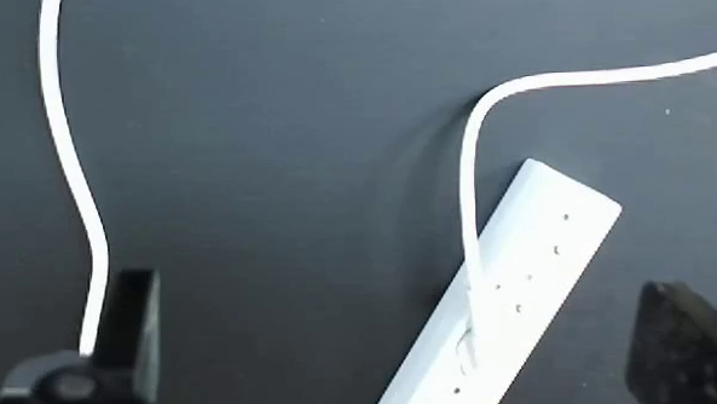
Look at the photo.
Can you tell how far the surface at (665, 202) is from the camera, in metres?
0.578
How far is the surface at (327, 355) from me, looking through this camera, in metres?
0.563
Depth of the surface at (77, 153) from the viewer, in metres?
0.497
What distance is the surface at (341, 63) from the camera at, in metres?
0.514
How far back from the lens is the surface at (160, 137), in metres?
0.505
